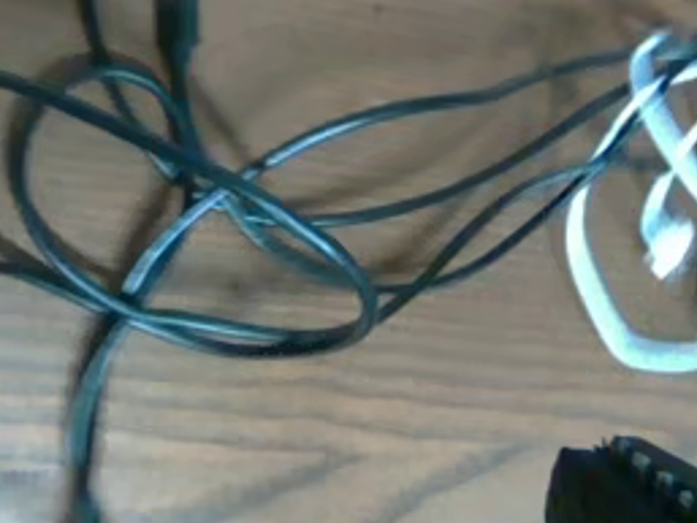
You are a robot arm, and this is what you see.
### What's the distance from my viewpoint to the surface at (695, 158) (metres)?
0.445m

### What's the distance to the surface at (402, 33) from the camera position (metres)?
0.341m

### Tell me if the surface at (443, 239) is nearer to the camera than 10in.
Nope

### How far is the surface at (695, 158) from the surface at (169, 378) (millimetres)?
283mm

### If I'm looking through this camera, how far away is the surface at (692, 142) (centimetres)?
44.5cm

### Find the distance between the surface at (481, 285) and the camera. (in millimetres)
364mm

